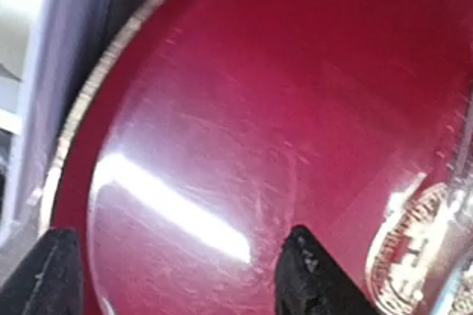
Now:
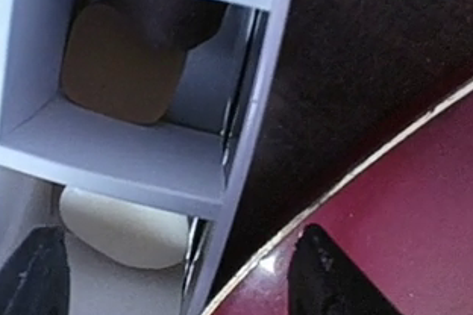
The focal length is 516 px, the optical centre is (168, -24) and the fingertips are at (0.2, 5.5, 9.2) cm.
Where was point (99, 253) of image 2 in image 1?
[0, 66]
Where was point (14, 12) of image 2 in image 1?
out of view
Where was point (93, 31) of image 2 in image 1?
out of view
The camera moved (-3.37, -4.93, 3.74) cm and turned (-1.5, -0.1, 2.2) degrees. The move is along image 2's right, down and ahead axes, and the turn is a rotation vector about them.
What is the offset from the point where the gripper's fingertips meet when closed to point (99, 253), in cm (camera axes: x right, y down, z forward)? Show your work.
Same point in image 1: (0, 66)
Lens distortion: too large to triangulate
Depth by eye ≈ 12.4 cm
Right of the camera ≈ -1.9 cm
Down from the camera ≈ 7.4 cm
Offset = (right, down, depth) − fingertips = (-1.9, 7.4, 12.4) − (0.2, 5.5, 9.2) = (-2.1, 1.9, 3.2) cm
Between the fingers? no
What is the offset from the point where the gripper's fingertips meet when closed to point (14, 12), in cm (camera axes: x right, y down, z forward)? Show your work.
Same point in image 1: out of view, so can't triangulate
Depth by eye ≈ 8.3 cm
Right of the camera = (x − centre x) × depth / focal length = (14 − 168) × 8.3 / 516 = -2.5 cm
Down from the camera = (y − centre y) × depth / focal length = (12 − (-24)) × 8.3 / 516 = 0.6 cm
Offset = (right, down, depth) − fingertips = (-2.5, 0.6, 8.3) − (0.2, 5.5, 9.2) = (-2.7, -4.9, -0.9) cm
Between the fingers? no
